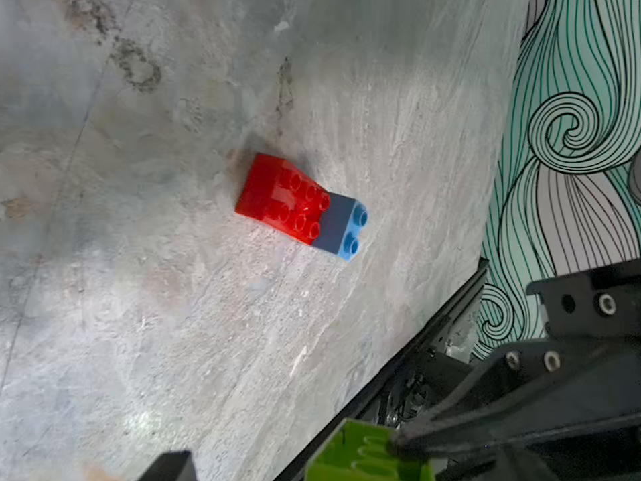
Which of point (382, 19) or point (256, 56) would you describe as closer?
point (256, 56)

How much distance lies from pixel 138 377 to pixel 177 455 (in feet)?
0.412

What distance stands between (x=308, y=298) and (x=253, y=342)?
5.3 cm

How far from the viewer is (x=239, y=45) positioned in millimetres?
203

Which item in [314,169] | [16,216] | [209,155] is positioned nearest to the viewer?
[16,216]

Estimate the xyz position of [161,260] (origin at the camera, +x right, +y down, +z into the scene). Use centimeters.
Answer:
(-6.8, 0.8, 20.0)

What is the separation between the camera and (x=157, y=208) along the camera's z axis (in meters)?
0.192

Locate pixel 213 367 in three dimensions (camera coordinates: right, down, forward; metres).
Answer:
(-0.056, 0.063, 0.247)

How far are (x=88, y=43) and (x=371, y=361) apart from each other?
349 mm

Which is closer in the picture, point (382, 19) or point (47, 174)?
point (47, 174)

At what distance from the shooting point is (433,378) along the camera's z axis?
0.515 meters

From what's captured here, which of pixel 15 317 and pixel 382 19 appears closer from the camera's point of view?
pixel 15 317

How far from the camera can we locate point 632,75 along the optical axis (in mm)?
601

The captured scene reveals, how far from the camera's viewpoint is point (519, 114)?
2.255 feet

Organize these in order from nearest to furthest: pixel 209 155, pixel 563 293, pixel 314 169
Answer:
pixel 563 293 → pixel 209 155 → pixel 314 169

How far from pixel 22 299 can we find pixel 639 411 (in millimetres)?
204

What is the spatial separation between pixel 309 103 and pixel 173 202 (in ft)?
0.330

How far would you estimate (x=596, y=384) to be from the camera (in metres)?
0.141

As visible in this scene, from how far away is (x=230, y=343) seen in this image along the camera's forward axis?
0.254 m

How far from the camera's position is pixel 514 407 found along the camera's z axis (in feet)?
0.467

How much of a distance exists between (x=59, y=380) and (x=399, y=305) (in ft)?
1.091

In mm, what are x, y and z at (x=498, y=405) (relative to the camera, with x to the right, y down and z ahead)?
(58, 50, 146)

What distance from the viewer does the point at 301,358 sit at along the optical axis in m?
0.322
